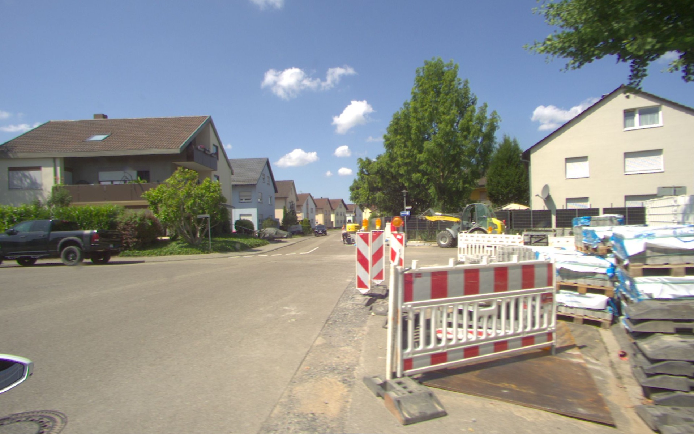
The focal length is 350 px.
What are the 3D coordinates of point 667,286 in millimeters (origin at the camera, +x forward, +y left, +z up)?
(3728, -3362, -635)

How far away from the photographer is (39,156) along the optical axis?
83.1 feet

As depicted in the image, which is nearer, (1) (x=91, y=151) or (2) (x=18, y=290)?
(2) (x=18, y=290)

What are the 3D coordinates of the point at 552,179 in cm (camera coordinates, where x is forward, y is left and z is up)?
(2548, -1472, 303)

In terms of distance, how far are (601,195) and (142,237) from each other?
29.4 metres

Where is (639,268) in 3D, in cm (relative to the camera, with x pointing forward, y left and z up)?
(385, -317, -47)

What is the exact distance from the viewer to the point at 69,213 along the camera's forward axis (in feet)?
65.2

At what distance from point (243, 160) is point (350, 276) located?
44231 millimetres

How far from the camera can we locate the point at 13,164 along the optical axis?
25.6 m

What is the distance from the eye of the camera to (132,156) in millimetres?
26646

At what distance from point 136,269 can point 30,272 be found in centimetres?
343

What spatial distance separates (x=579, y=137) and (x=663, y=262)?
25264 millimetres

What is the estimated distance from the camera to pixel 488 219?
19.5 m

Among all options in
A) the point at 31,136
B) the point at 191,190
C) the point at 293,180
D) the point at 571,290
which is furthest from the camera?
the point at 293,180

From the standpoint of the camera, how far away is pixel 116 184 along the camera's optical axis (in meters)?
24.8

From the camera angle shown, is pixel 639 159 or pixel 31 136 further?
pixel 31 136

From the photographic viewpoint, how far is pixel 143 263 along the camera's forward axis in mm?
15567

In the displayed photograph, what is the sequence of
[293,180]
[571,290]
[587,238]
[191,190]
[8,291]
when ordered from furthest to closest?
1. [293,180]
2. [191,190]
3. [8,291]
4. [587,238]
5. [571,290]

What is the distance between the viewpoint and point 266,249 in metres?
24.8

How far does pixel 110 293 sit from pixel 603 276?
9284 millimetres

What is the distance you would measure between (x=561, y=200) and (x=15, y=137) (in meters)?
41.1

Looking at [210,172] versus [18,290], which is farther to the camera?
[210,172]

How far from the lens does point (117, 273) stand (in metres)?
11.5
